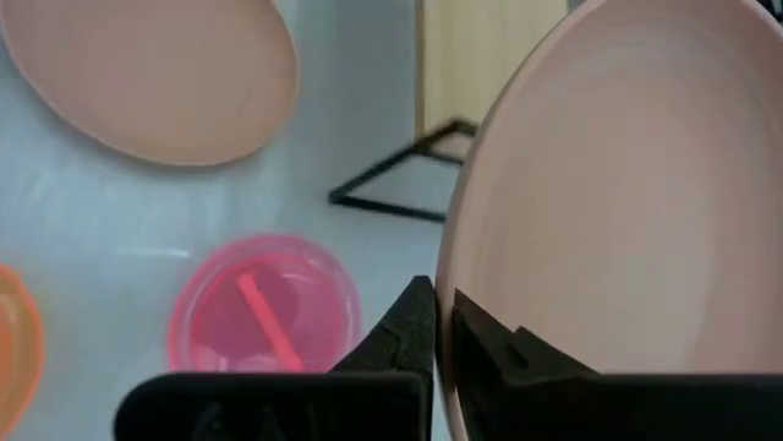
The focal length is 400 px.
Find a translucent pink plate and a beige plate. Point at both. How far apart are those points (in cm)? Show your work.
Translucent pink plate: pixel (267, 317), depth ≈ 32.3 cm
Beige plate: pixel (164, 74), depth ≈ 30.3 cm
Offset across the image ≈ 20.6 cm
Depth offset = 32.3 - 30.3 = 2.0 cm
Distance = sqrt(offset across the image^2 + depth offset^2) = sqrt(20.6^2 + 2.0^2) = 20.7 cm
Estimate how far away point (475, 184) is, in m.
0.103
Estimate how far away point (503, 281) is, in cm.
12.2
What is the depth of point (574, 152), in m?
0.129
